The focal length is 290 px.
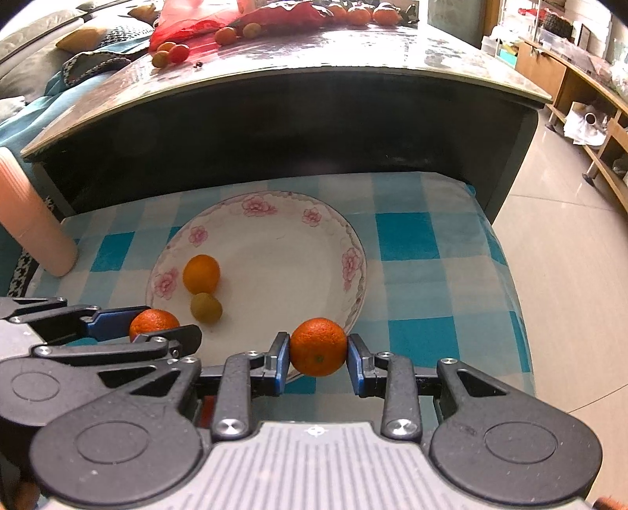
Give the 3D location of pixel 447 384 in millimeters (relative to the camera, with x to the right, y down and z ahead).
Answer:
(38, 32, 74)

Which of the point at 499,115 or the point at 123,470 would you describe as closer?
the point at 123,470

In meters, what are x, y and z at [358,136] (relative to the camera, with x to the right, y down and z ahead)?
(0.042, -0.135, 0.265)

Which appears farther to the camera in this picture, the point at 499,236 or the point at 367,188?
the point at 499,236

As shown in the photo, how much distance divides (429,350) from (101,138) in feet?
1.292

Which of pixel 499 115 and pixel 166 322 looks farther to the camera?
pixel 499 115

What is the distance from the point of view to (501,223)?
2.132 ft

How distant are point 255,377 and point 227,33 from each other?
445 millimetres

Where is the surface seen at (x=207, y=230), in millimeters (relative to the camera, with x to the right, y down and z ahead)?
(-106, -42, 270)

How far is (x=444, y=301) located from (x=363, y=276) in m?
0.080

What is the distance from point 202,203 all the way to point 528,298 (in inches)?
25.99

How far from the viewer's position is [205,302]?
0.717 feet

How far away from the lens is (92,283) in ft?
0.893

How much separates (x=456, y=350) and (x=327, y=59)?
0.265 metres

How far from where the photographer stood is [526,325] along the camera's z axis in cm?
49.3

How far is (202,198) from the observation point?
31.7cm

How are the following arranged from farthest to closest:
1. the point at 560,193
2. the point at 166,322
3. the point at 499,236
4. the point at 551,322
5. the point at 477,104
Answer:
the point at 560,193, the point at 499,236, the point at 551,322, the point at 477,104, the point at 166,322

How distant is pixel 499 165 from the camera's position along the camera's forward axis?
279 mm

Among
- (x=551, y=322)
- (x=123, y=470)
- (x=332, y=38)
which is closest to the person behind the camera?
(x=123, y=470)

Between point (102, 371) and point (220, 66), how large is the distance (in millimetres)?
278

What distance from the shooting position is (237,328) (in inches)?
8.97

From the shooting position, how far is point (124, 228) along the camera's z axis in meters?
0.313

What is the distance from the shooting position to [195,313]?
21.9cm
